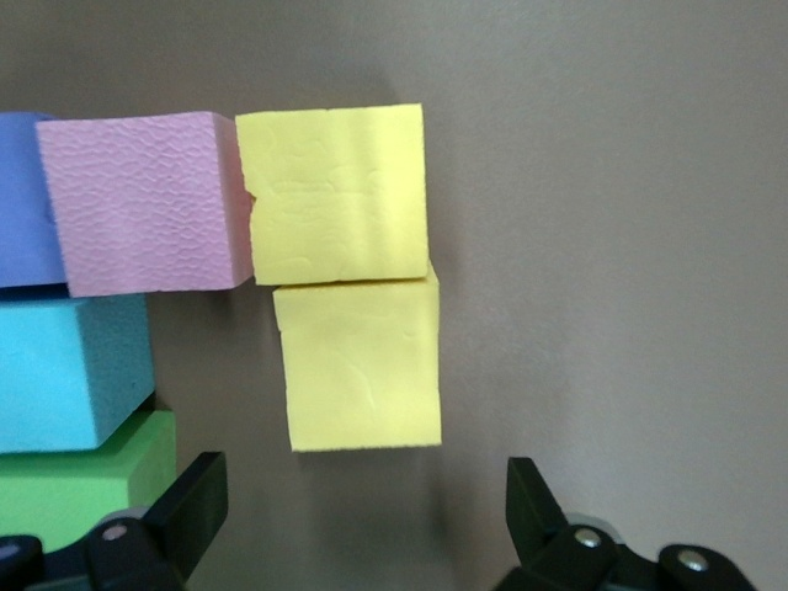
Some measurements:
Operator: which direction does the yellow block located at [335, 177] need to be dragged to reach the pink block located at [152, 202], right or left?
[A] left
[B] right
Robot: A
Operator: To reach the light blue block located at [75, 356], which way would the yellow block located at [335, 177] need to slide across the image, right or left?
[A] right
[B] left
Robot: B
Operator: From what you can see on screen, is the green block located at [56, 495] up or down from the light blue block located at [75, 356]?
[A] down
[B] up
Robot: A
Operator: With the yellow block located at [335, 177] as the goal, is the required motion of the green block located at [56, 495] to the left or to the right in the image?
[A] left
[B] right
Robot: B
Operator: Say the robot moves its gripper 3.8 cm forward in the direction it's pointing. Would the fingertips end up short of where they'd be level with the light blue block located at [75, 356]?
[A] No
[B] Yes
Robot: A
